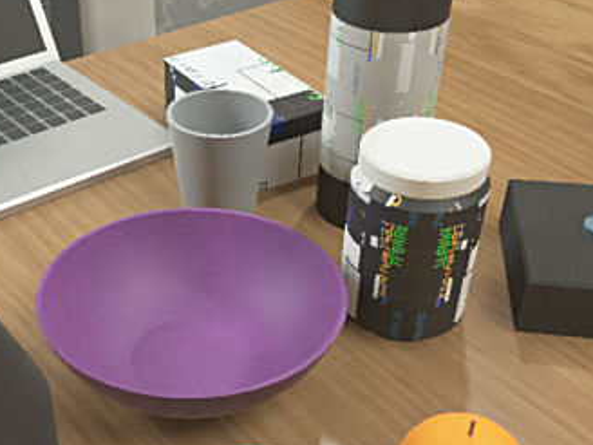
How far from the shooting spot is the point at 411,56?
24.81 inches

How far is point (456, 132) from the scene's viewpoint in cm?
58.0

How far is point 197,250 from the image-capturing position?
619mm

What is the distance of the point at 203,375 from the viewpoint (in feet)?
1.828
